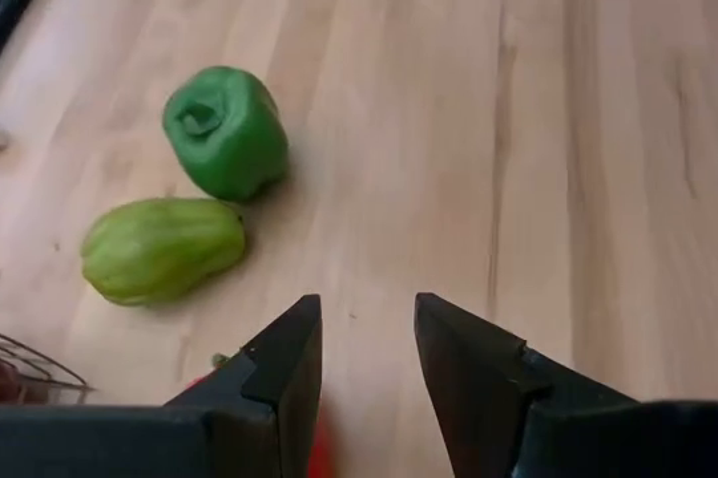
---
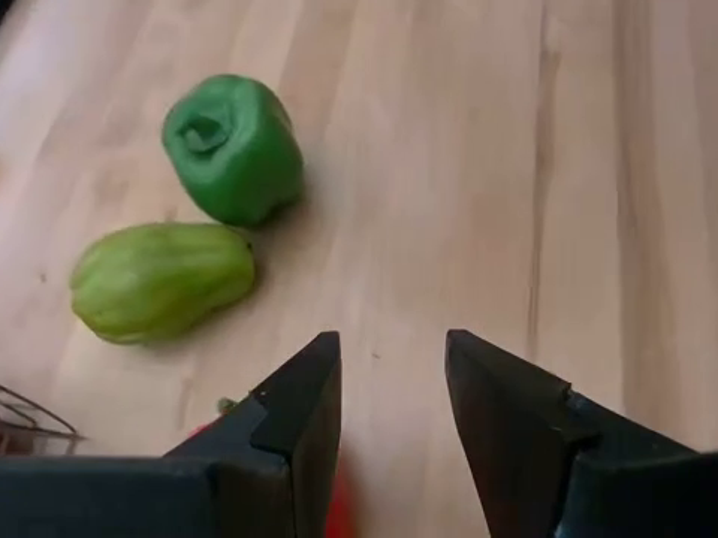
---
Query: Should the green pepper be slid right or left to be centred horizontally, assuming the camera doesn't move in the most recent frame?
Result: right
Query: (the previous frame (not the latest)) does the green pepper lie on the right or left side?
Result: left
